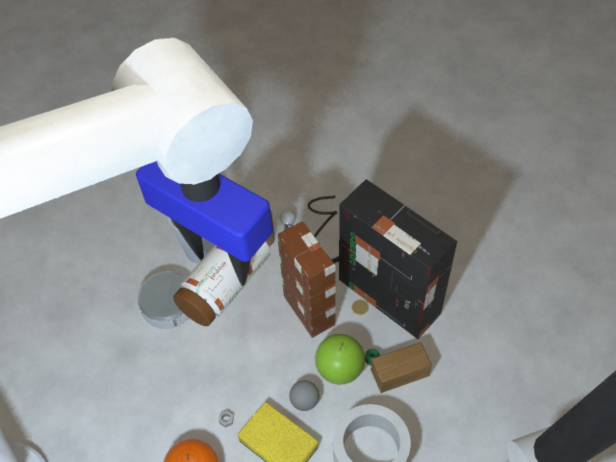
**Question:** what is distance of the block @ x=400, y=367 to the camera
(Unit: cm) Number only.
**Answer:** 119.0

**Question:** Please report the distance between the lens and the box @ x=307, y=278. (Unit: cm) Number only.
**Answer:** 112.0

**Question:** Compute the depth of the can @ x=161, y=300 in camera coordinates. (Unit: cm) Number only.
**Answer:** 126.7

**Question:** Camera-to-spot at pixel x=259, y=435 range? (Unit: cm) Number only.
**Answer:** 115.7

**Question:** As seen in the photo, which lies farther from the camera: the spot at pixel x=148, y=174 or the spot at pixel x=262, y=259?
**Answer:** spot at pixel x=262, y=259

